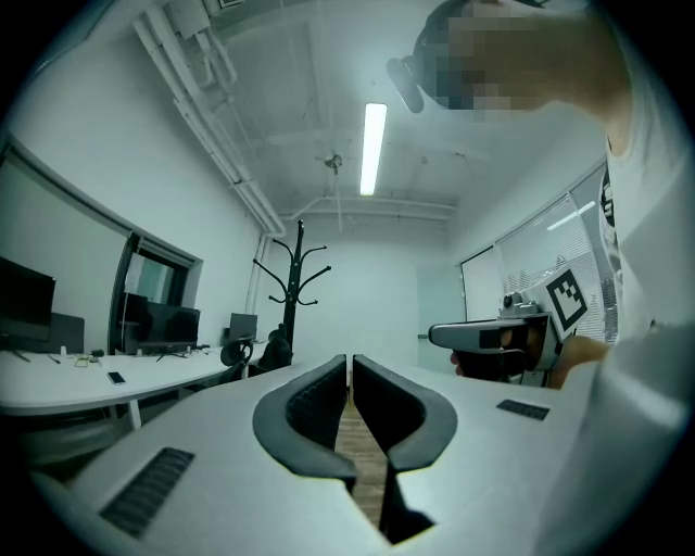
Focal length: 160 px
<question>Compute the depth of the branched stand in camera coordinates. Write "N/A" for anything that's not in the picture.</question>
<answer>~0.77m</answer>
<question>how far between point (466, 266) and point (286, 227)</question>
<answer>~3.71m</answer>
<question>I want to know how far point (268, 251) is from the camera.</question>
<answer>~3.12m</answer>
